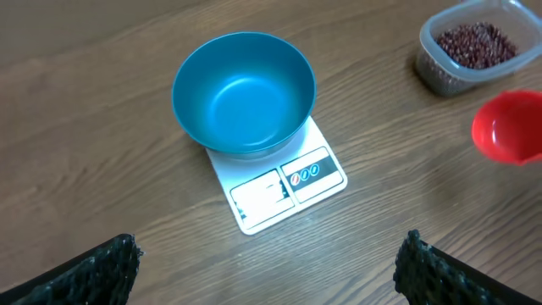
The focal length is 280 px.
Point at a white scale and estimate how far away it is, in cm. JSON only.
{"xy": [275, 185], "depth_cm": 35.6}
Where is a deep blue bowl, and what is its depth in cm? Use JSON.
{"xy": [246, 83], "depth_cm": 39.1}
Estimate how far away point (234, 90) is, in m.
0.387
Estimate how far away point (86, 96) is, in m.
0.446
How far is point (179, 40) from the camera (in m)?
0.487
